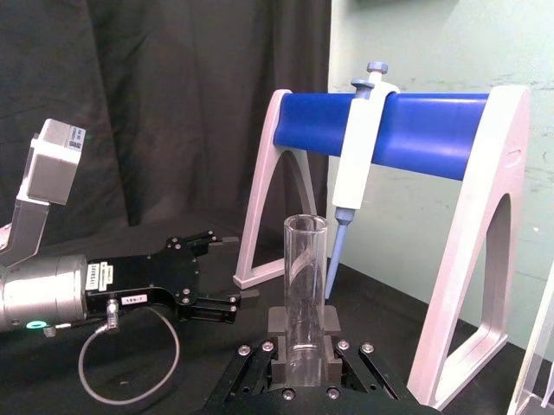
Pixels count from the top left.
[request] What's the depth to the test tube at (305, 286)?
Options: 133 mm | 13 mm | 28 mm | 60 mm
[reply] 133 mm
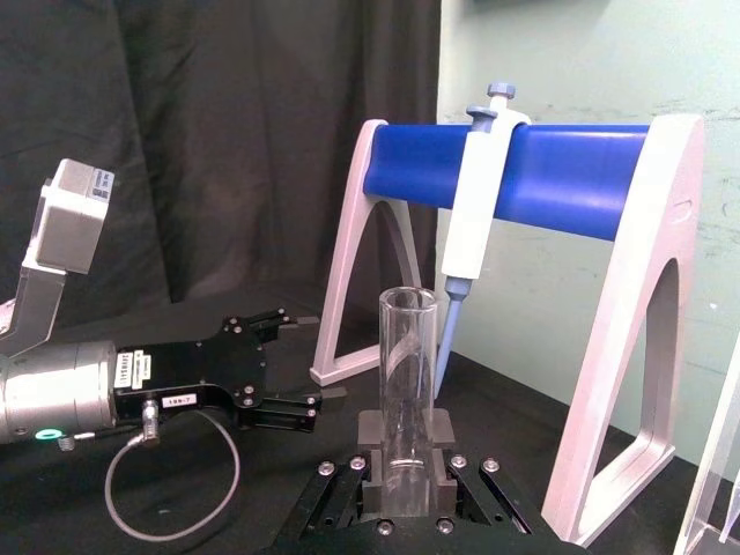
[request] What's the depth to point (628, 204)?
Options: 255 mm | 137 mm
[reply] 255 mm
